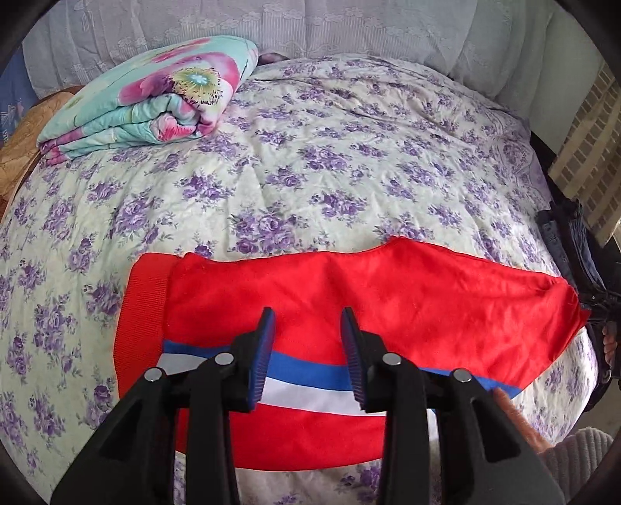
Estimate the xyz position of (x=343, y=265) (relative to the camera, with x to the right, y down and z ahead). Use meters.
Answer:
(0.030, 0.008, 0.201)

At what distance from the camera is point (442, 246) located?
247 mm

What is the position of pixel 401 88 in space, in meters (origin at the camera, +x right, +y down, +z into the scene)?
(0.244, -0.432, 0.470)

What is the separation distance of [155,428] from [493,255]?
39.9 centimetres

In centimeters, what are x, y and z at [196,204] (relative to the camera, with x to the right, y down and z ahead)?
(-11.6, -5.4, 22.7)

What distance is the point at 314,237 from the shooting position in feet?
0.790

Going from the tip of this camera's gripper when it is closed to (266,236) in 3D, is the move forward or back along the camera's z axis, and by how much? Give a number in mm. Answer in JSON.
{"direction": "forward", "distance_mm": 102}

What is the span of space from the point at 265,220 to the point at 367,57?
584mm

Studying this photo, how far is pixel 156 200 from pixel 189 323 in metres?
0.159

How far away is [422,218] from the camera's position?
0.283 m

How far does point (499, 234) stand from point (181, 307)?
1.473ft

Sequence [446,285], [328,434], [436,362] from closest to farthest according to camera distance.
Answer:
[328,434]
[436,362]
[446,285]

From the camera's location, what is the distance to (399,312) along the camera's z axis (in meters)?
0.193

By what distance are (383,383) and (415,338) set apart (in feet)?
0.432

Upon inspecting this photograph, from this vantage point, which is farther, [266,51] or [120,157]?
[266,51]

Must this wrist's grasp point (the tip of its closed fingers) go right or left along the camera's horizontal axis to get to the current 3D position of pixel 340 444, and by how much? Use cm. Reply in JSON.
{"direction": "right", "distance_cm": 2.2}

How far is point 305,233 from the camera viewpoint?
0.241m

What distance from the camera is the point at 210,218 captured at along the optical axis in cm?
22.6

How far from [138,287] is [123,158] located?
0.269 metres

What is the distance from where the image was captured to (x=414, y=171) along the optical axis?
351 mm

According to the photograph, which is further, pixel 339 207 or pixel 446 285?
pixel 339 207

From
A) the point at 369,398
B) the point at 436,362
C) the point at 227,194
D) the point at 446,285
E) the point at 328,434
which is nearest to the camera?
the point at 369,398

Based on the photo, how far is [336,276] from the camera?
193 millimetres

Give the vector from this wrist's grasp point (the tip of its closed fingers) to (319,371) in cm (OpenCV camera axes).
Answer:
(0.8, 4.2, 1.5)

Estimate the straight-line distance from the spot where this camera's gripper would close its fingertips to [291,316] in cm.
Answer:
3.5

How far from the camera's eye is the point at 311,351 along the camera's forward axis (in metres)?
0.153

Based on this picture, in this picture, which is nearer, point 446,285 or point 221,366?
point 221,366
